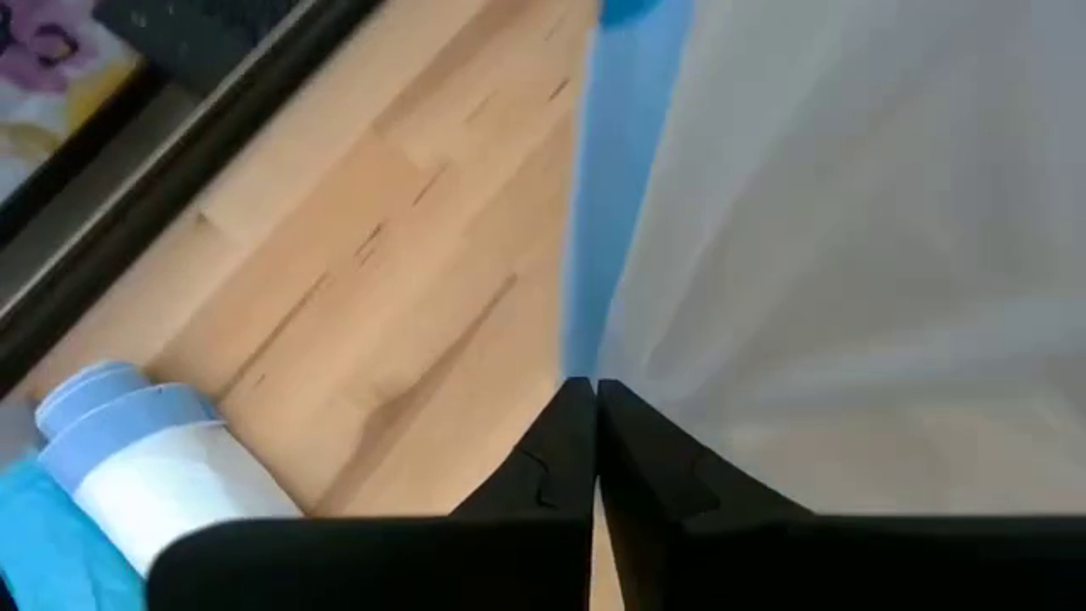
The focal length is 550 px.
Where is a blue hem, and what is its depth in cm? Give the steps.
Position in the image: (613, 187)
Opposite edges: (573, 174), (645, 193)
Size in pixels = sqrt((645 - 573)^2 + (193 - 174)^2) = 74 px
Actual size: about 4.0 cm
Distance = focal length * actual size / size in pixels = 550 * 4.0 / 74 = 29.7 cm
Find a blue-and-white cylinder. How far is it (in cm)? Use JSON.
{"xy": [153, 467], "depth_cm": 24.8}
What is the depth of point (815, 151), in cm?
28.4
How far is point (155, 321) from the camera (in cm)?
31.0
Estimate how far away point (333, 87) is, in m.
0.327
